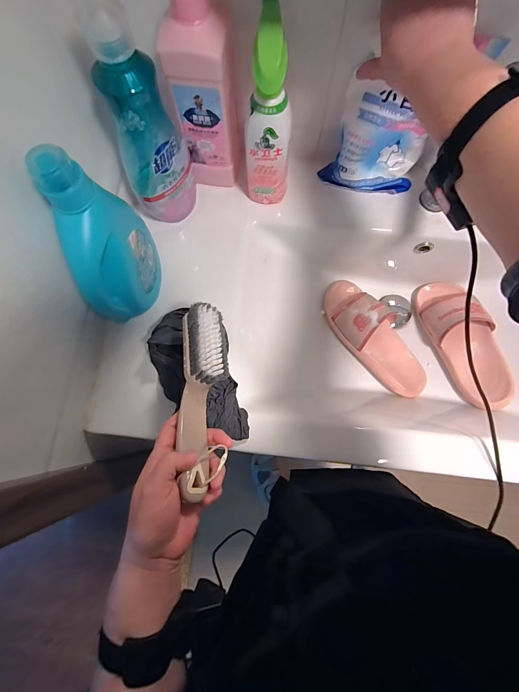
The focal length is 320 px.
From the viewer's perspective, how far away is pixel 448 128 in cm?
26.2

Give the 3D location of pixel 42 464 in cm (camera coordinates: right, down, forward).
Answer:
(-25.6, 13.9, 37.3)

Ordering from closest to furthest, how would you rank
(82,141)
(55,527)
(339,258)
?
(82,141) → (339,258) → (55,527)

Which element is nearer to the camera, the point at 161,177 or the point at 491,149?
the point at 491,149

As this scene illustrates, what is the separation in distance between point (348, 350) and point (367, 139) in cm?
34.8

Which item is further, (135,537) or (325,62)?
(325,62)

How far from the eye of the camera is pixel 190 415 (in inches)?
13.22

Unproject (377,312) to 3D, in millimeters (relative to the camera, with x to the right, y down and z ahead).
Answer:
(215, -61, 575)

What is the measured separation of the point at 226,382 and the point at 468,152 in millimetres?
353

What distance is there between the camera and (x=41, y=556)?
149.8 cm

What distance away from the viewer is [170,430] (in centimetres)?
33.0

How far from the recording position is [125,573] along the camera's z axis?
0.266m

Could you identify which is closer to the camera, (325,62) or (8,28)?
(8,28)

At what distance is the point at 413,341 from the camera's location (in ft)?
2.172

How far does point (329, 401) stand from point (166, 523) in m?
0.373

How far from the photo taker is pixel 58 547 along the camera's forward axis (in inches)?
60.04

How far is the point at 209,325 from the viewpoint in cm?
36.5

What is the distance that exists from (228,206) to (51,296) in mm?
357

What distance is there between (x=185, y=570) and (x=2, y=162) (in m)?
1.298

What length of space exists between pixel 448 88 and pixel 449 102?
1.2 centimetres

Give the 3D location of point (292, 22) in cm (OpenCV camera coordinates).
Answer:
(4.3, -42.3, 41.2)

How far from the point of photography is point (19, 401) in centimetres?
33.0

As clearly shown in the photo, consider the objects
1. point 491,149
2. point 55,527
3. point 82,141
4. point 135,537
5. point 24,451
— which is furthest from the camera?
point 55,527
